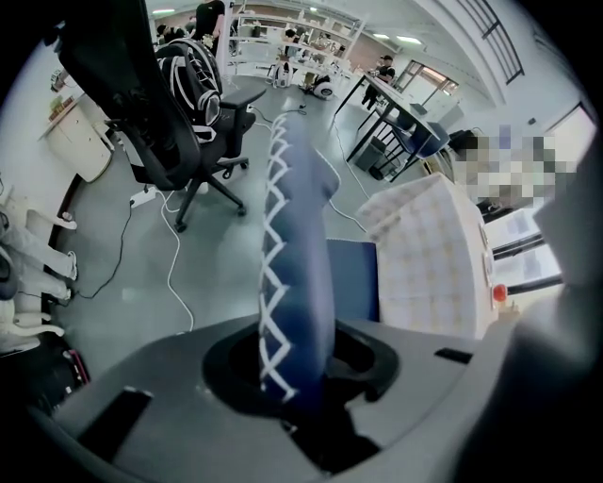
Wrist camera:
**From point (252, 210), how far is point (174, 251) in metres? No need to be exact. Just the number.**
0.55

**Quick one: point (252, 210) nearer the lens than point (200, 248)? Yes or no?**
No.

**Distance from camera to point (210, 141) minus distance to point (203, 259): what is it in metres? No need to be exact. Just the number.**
-0.29

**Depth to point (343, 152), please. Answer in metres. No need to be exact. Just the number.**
1.35

